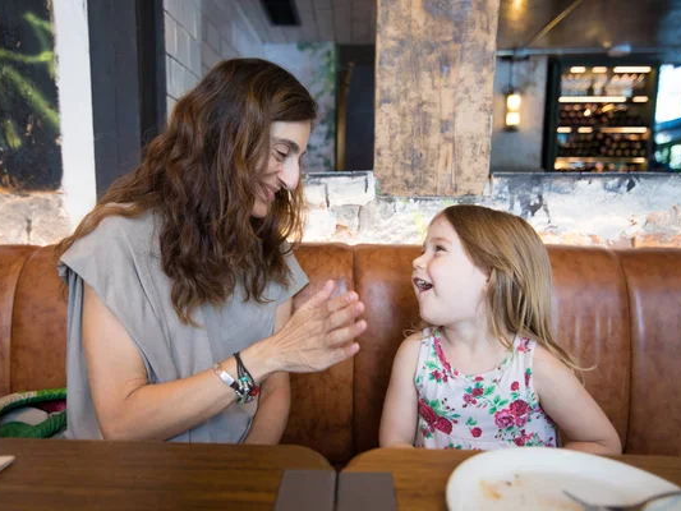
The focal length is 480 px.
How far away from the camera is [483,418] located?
123 centimetres

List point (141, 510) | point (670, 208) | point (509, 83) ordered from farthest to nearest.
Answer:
1. point (509, 83)
2. point (670, 208)
3. point (141, 510)

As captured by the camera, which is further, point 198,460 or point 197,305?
point 197,305

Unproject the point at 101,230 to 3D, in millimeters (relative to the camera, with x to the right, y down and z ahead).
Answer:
(-526, -55, 1030)

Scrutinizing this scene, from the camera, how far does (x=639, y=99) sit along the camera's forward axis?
7641 mm

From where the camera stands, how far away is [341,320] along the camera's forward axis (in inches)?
33.8

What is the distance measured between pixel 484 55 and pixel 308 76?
5974 mm

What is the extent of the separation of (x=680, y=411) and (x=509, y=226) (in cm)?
83

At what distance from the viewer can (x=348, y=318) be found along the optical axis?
859 mm

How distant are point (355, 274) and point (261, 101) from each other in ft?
2.28

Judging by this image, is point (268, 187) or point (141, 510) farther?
point (268, 187)

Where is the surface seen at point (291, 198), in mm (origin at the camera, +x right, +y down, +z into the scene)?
(-141, -164, 1371)

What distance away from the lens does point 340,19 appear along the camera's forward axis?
19.8 feet

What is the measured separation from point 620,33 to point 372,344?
7.61 m

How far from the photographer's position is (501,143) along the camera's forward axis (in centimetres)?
820

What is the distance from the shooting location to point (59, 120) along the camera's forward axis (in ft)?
6.55

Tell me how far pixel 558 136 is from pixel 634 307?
7042 millimetres

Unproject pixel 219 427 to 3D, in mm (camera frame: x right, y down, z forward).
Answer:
(-303, 429, 1178)

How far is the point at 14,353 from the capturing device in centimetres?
152

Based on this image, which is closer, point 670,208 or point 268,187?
point 268,187

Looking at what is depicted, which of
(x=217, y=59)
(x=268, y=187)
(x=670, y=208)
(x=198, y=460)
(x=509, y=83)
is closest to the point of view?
(x=198, y=460)

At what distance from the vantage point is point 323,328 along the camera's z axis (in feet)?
2.86

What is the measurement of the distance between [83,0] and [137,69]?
0.39 m
